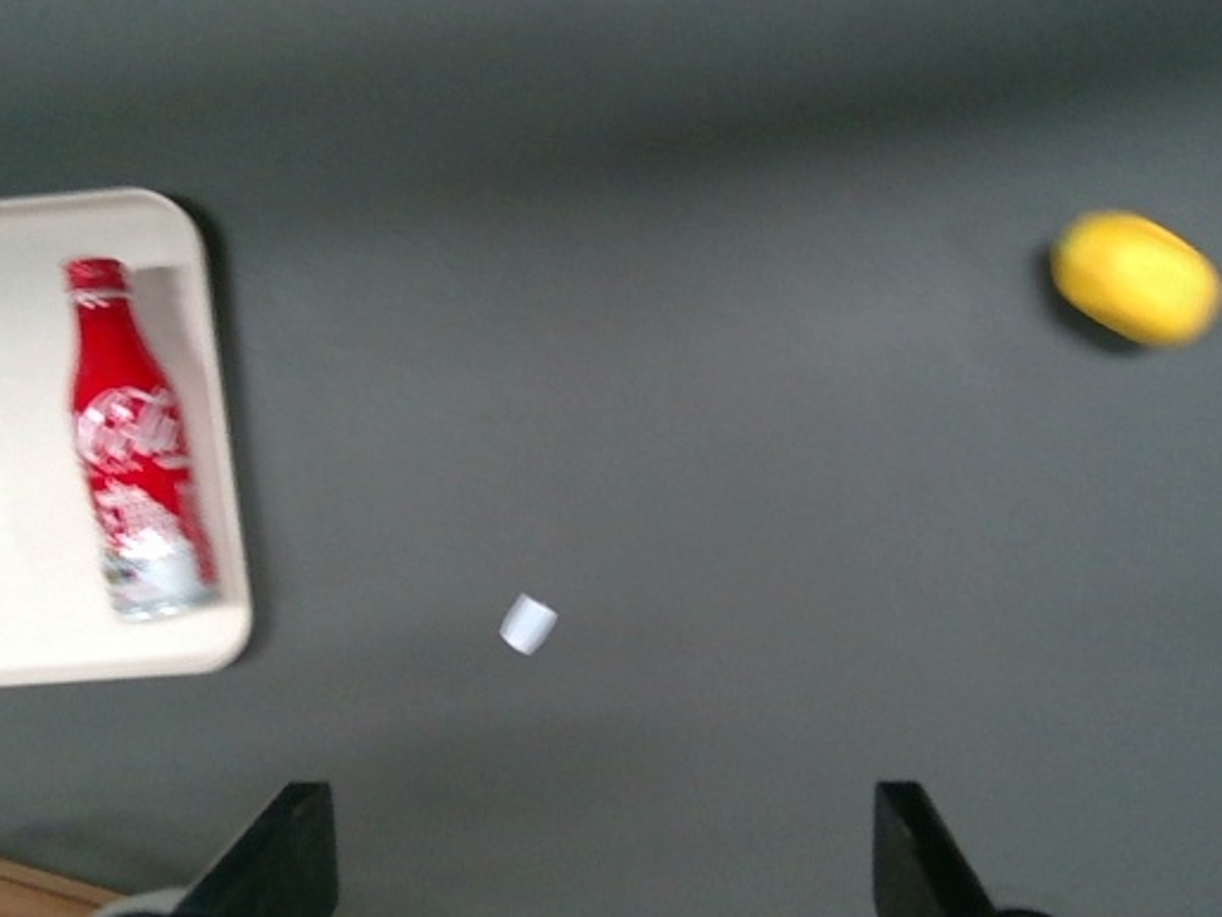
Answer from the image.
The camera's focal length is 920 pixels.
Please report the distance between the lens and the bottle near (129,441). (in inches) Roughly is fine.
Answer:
The bottle near (129,441) sits 19in from the camera.
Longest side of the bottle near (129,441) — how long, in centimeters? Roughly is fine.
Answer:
The maximum extent of the bottle near (129,441) is roughly 20cm.
